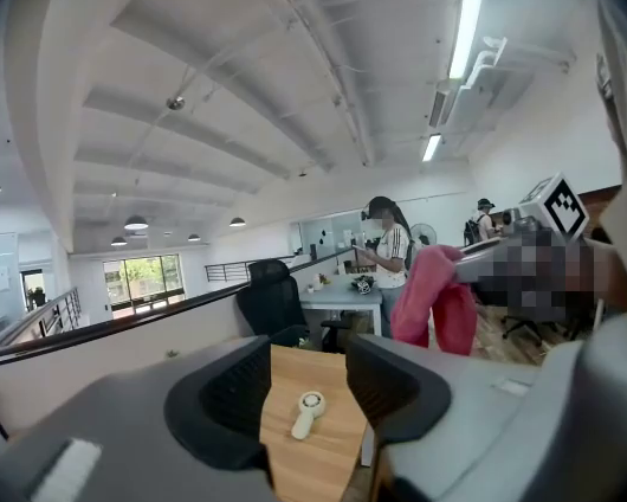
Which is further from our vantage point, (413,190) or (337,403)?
(413,190)

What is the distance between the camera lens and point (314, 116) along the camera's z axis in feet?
9.661

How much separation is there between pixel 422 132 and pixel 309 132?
2.623 meters

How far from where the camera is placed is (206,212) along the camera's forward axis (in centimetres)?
648.4

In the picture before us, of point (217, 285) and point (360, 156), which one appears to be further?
point (217, 285)

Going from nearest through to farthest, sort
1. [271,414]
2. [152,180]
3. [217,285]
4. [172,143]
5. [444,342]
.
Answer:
[444,342] → [271,414] → [172,143] → [152,180] → [217,285]

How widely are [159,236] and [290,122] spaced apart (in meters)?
5.803

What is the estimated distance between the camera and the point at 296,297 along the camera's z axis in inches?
53.60

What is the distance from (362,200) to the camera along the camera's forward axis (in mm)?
5162

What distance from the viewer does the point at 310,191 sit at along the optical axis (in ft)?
18.491

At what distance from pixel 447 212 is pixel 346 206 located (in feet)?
9.778

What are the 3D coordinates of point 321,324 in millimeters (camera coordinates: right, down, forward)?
(59, 561, 1289)

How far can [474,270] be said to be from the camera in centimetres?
15.1

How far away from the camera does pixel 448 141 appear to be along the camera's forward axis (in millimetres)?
3303

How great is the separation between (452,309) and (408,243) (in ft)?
3.957

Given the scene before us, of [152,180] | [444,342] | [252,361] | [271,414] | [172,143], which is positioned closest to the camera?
[252,361]

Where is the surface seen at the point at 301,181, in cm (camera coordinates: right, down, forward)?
(-40.9, -230.3, 569.0)

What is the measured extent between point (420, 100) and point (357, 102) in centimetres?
118.6

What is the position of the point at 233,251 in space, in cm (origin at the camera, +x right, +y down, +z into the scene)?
(-307.2, 2.0, 651.4)

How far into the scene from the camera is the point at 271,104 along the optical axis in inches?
99.02

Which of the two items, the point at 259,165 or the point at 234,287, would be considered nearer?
the point at 234,287

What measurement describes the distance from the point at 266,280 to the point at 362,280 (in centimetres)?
81.8

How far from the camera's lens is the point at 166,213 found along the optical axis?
17.364 ft
